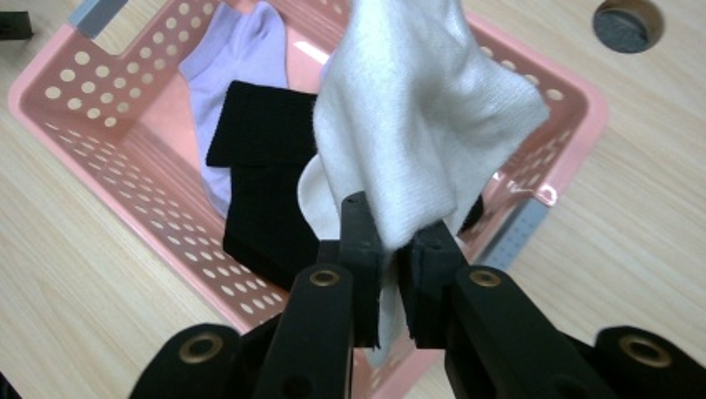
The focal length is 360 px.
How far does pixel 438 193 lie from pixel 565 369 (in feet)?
0.154

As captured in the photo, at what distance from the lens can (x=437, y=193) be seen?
8.8 centimetres

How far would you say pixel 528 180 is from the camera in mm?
202

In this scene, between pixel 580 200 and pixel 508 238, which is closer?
pixel 508 238

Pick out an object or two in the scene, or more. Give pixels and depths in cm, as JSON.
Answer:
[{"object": "basket", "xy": [100, 167], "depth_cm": 23.1}]

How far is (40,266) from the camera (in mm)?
296

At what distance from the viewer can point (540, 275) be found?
248mm

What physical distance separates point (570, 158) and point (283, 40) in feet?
0.758

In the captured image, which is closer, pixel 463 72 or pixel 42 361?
pixel 463 72

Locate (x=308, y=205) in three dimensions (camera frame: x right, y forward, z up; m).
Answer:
(-0.029, 0.242, -0.004)

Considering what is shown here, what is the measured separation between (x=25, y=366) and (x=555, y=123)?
422 millimetres

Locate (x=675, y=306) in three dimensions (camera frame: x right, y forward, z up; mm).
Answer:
(211, 235, -71)

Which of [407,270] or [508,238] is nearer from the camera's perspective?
[407,270]

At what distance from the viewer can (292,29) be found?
0.302m

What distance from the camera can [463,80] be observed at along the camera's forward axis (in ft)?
0.309

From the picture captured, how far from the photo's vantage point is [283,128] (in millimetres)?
274

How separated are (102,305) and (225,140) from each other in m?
0.163

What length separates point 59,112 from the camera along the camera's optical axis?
0.817 feet
